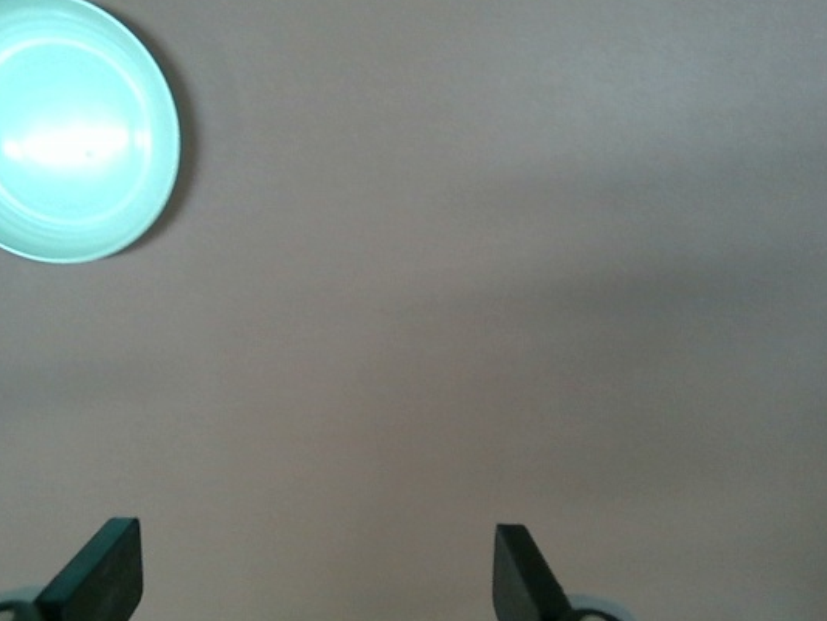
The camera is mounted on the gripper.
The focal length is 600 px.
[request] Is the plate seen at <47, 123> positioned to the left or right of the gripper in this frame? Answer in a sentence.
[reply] The lateral correction needed for the plate seen at <47, 123> is to the left.
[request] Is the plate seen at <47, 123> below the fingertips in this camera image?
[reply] No.
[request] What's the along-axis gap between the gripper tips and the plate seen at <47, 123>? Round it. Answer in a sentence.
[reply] Projected onto the approach axis, the distance from the fingertips to the plate seen at <47, 123> comes to 33 centimeters.
